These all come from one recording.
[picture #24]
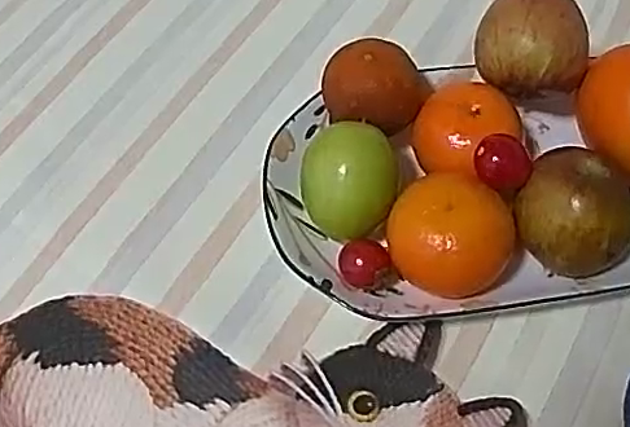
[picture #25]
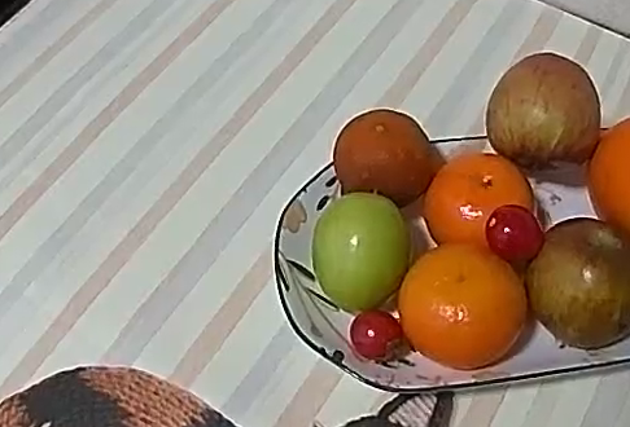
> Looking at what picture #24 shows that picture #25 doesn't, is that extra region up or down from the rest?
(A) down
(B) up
A
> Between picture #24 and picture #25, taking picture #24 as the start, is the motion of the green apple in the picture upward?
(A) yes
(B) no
B
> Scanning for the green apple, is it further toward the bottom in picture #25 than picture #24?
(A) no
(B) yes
B
